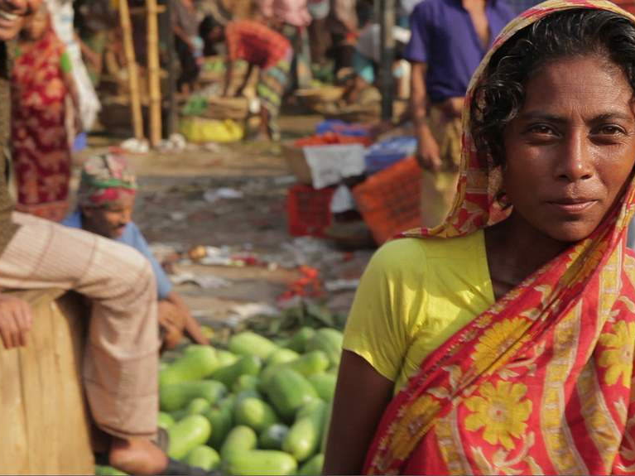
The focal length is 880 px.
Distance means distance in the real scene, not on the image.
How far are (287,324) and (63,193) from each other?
1457 mm

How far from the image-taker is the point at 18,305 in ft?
8.62

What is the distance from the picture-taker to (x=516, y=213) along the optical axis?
1.57 meters

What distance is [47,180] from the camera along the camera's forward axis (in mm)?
4211

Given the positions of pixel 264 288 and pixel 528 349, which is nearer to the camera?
pixel 528 349

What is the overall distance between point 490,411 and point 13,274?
1908 millimetres

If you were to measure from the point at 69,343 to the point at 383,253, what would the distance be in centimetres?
190

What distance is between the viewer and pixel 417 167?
660 centimetres

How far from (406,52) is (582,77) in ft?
11.9

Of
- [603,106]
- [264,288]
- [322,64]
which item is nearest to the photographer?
[603,106]

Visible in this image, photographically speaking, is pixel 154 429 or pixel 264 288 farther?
pixel 264 288

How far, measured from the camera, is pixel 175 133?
38.5ft

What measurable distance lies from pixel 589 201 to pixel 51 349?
211 cm

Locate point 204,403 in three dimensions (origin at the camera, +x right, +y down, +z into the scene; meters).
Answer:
(-0.46, 0.67, 3.53)

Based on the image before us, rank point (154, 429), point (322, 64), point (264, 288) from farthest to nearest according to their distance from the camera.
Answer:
point (322, 64)
point (264, 288)
point (154, 429)

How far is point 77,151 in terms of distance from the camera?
30.6ft

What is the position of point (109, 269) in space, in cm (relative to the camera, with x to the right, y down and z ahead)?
(-71, 11, 300)

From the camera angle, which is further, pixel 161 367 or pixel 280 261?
pixel 280 261

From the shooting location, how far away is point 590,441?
4.82ft

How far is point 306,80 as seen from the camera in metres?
15.3

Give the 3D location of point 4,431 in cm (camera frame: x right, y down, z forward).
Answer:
(-96, 59, 269)

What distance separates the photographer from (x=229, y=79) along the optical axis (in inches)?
492

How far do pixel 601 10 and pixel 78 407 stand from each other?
2413mm
